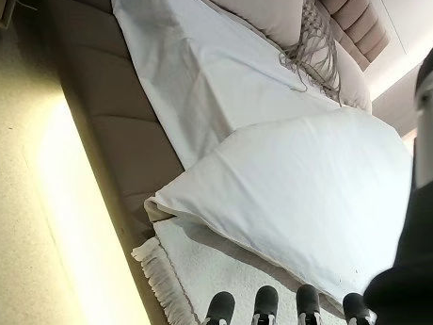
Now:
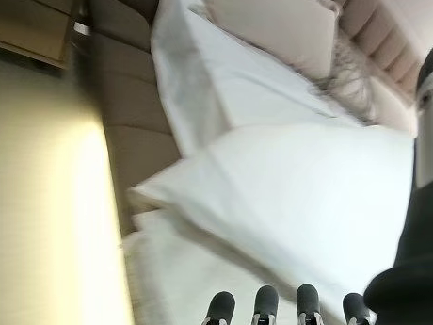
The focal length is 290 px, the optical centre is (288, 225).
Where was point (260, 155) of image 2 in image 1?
[267, 163]
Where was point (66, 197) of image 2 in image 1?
[45, 190]
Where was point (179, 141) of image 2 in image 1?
[167, 130]
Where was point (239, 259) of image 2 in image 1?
[257, 261]
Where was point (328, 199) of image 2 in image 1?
[327, 203]
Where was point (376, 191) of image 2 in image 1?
[359, 188]
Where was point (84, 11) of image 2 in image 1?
out of view
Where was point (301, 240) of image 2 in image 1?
[313, 246]
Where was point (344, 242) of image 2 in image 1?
[344, 243]
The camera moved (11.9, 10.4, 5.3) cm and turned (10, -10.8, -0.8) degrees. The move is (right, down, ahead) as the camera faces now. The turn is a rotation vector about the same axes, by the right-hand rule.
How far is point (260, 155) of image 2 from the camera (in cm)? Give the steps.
In image 1: (267, 163)
Lens distortion: small
Without the rotation = (267, 163) rotated by (-10, 10.8, 0.8) degrees = (322, 215)
Parallax in x = 322 - 260 = 62 px
Pixels from centre = 322 - 288 = 34 px
Depth = (focal length · move right - pixels from centre · move ahead) / parallax = (290 · 11.9 - 34 · 5.3) / 62 = (3451 - 180.2) / 62 = 3270.8 / 62 = 52.8 cm
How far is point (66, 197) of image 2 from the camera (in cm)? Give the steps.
In image 1: (45, 190)
Lens distortion: small
Without the rotation = (45, 190) rotated by (-10, 10.8, 0.8) degrees = (127, 239)
Parallax in x = 127 - 66 = 61 px
Pixels from centre = 127 - 288 = -161 px
Depth = (focal length · move right - pixels from centre · move ahead) / parallax = (290 · 11.9 - (-161) · 5.3) / 61 = (3451 - (-853.3)) / 61 = 4304.3 / 61 = 70.6 cm
